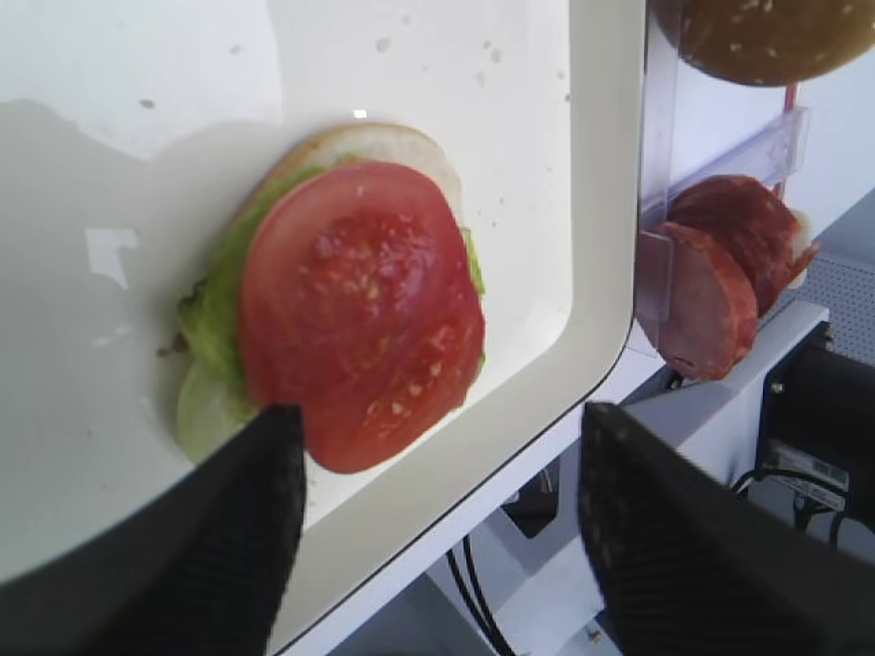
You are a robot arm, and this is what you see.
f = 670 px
Question: how much distance between gripper fingers and the red tomato slice
Use mm. A rough figure will do.
Answer: 41 mm

